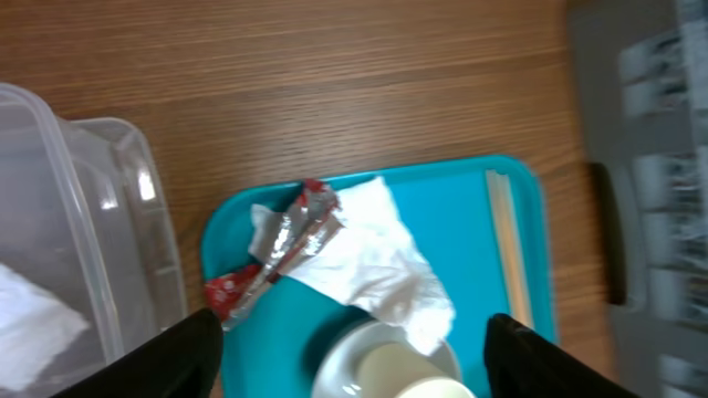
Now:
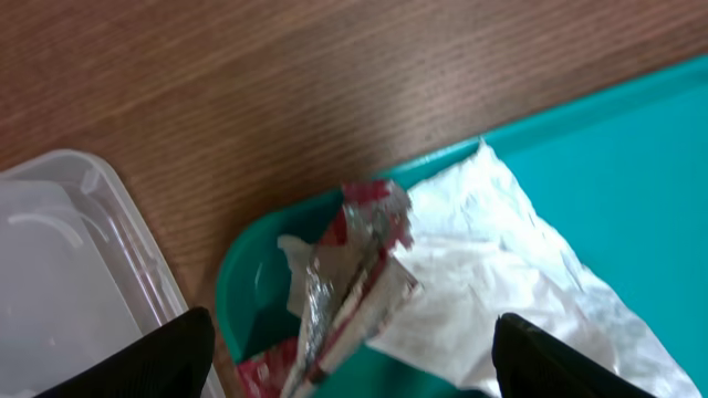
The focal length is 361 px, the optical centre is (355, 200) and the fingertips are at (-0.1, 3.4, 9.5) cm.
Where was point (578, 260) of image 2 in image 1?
[416, 247]
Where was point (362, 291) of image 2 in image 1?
[313, 230]
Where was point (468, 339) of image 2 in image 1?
[354, 279]
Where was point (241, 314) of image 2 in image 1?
[216, 250]
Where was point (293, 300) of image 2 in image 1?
[253, 244]
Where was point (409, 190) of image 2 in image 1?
[337, 191]
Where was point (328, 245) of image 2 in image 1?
[297, 207]
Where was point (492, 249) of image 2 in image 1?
[374, 234]
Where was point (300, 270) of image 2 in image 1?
[263, 226]
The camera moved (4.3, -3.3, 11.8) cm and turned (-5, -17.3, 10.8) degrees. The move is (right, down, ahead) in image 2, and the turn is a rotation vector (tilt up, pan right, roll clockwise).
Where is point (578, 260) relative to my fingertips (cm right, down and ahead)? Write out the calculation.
In image 1: (416, 247)
Lens distortion: small
Corrected for the turn = (416, 247) rotated by (5, 17.3, -10.8) degrees = (542, 194)
Parallax in y = 194 - 260 = -66 px
Pixels from centre = 194 - 200 = -6 px
Depth = (focal length · move down - pixels from centre · move ahead) / parallax = (361 · (-3.3) - (-6) · 11.8) / (-66) = (-1191.3 - (-70.8)) / (-66) = -1120.5 / (-66) = 17.0 cm
Right of the camera = (x - centre x) · depth / focal length = (578 - 355) · 17.0 / 361 = 10.5 cm
Down from the camera = (y - centre y) · depth / focal length = (260 - 200) · 17.0 / 361 = 2.8 cm
From the fingertips = (right, down, depth) - fingertips = (10.5, 2.8, 17.0) - (-0.1, 3.4, 9.5) = (10.6, -0.6, 7.5) cm
Would closing now pinch that exact spot? no
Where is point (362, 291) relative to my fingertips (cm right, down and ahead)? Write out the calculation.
In image 1: (313, 230)
Lens distortion: small
Corrected for the turn = (313, 230) rotated by (5, 17.3, -10.8) degrees = (426, 196)
Parallax in y = 196 - 291 = -95 px
Pixels from centre = 196 - 200 = -4 px
Depth = (focal length · move down - pixels from centre · move ahead) / parallax = (361 · (-3.3) - (-4) · 11.8) / (-95) = (-1191.3 - (-47.2)) / (-95) = -1144.1 / (-95) = 12.0 cm
Right of the camera = (x - centre x) · depth / focal length = (362 - 355) · 12.0 / 361 = 0.2 cm
Down from the camera = (y - centre y) · depth / focal length = (291 - 200) · 12.0 / 361 = 3.0 cm
From the fingertips = (right, down, depth) - fingertips = (0.2, 3.0, 12.0) - (-0.1, 3.4, 9.5) = (0.3, -0.4, 2.5) cm
Would closing now pinch that exact spot? no
